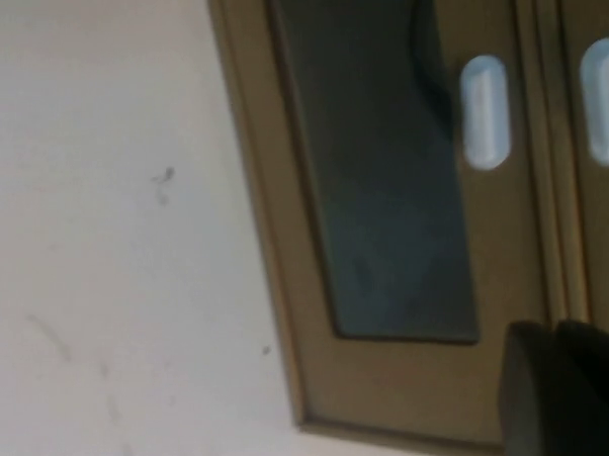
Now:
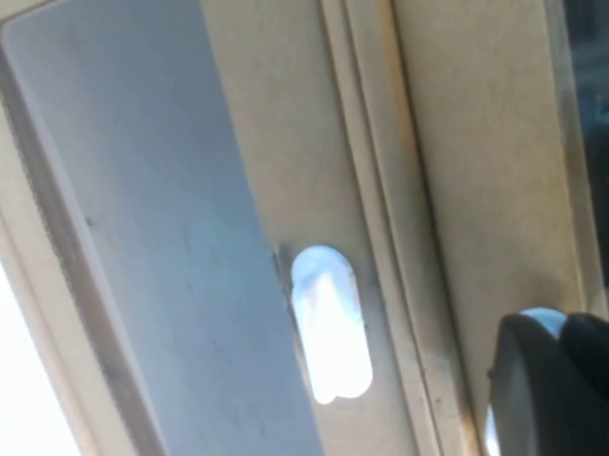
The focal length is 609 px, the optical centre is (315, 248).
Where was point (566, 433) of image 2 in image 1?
on the gripper
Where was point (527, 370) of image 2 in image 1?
on the gripper
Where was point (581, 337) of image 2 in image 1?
on the gripper
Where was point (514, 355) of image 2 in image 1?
on the gripper
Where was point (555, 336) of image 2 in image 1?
on the gripper
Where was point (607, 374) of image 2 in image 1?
on the gripper
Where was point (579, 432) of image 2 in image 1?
on the gripper
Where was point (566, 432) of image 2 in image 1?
on the gripper
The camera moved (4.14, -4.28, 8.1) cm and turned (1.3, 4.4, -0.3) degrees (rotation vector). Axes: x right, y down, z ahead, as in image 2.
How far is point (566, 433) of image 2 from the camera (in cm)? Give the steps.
Same point in image 1: it moves with the camera, so can't triangulate
Depth by eye ≈ 7.5 cm
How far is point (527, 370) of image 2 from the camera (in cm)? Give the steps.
Same point in image 1: it moves with the camera, so can't triangulate
Depth by eye ≈ 9.8 cm
